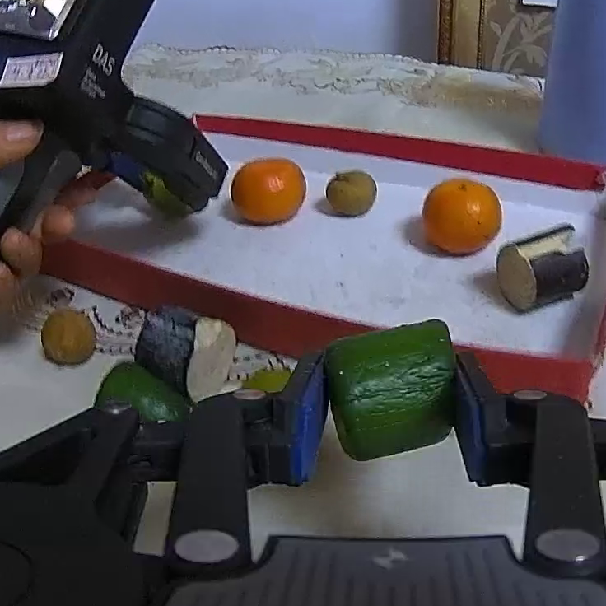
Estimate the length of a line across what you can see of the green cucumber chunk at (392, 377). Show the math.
Real size ≈ 2.9 cm
Edges: (382, 330), (408, 451)
Size in the image = sqrt((408 - 382)^2 + (451 - 330)^2) = 124 px
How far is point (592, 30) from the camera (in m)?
0.414
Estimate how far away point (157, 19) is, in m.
1.087
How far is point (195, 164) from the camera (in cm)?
28.2
